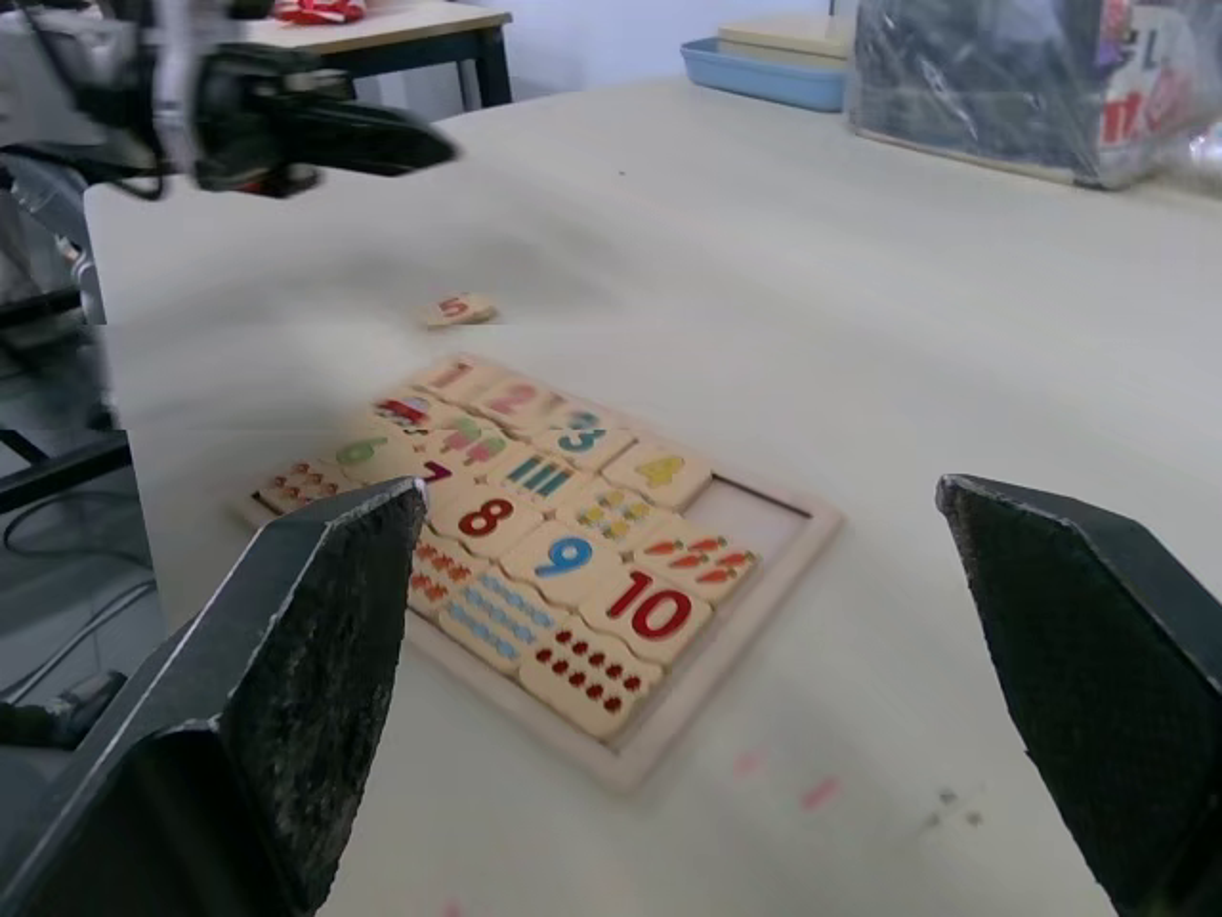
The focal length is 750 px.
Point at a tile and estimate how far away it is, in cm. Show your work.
Pixel: (583, 673)
Opposite edges: (559, 713), (613, 639)
Span in the image = √((613 - 559)² + (713 - 639)²) = 92 px
True span ≈ 2.7 cm
Depth = focal length × true span / span in the image = 750 × 2.7 / 92 = 22.0 cm
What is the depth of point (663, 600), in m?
0.24
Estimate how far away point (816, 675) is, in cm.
21.7
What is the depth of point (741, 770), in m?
0.20
